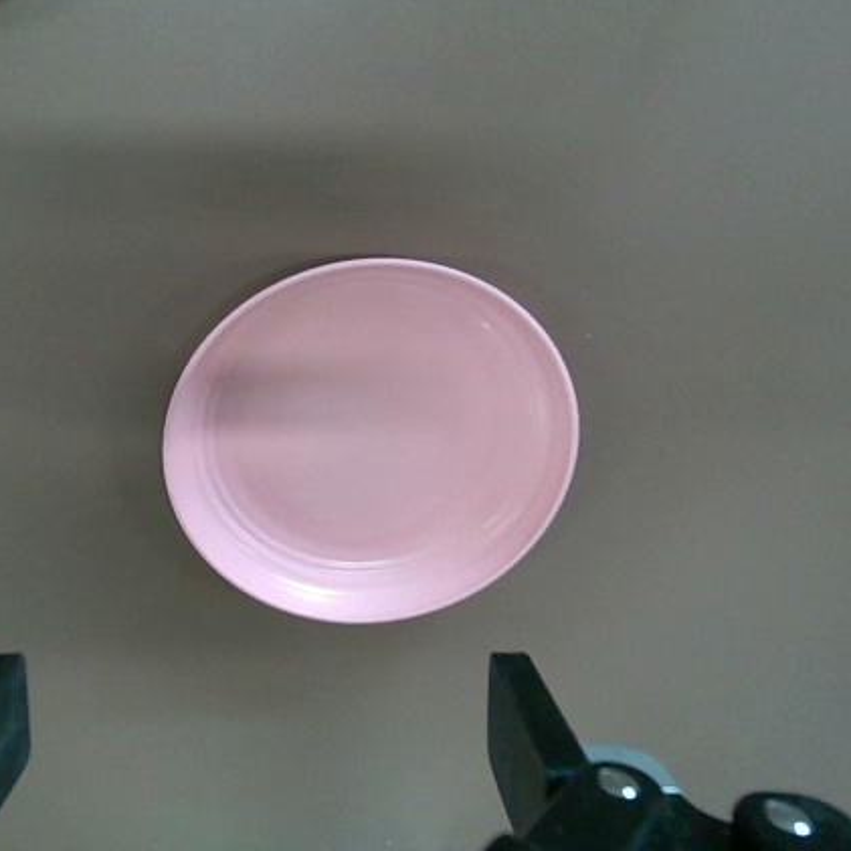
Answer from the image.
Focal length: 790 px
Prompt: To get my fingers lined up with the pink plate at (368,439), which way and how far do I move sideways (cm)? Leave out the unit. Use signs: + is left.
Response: -4.0

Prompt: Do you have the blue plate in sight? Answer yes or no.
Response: No.

